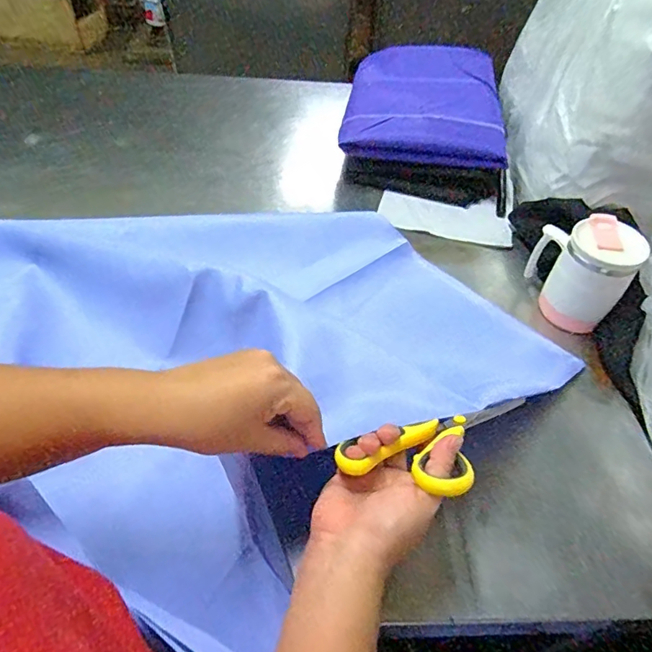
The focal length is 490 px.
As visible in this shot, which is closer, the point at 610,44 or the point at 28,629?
the point at 28,629

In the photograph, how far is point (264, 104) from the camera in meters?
1.007

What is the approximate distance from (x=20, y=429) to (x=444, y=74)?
888mm

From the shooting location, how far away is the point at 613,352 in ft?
2.007

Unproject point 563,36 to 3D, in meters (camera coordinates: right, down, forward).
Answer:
(0.358, -0.437, 0.726)

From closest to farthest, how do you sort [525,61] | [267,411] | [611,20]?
1. [267,411]
2. [611,20]
3. [525,61]

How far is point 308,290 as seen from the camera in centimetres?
65.8

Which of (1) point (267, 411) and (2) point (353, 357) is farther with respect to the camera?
(2) point (353, 357)

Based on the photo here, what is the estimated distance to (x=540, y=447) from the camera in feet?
1.768

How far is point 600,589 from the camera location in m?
0.444

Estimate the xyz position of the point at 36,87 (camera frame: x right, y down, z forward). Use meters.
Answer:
(-0.675, -0.558, 1.157)

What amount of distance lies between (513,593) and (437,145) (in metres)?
0.636

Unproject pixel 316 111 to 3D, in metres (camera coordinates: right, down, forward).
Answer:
(-0.021, -0.450, 1.023)

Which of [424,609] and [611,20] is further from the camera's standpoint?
[611,20]

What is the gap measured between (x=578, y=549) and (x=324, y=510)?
0.961 ft

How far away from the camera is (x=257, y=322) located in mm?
490

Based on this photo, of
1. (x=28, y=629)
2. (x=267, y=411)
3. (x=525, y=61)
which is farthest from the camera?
(x=525, y=61)

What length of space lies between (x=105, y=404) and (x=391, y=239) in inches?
20.21

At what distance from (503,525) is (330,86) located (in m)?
0.942

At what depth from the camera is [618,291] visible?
602 millimetres

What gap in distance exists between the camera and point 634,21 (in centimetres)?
57.9

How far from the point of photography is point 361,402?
429 millimetres

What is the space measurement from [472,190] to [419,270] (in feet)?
0.669
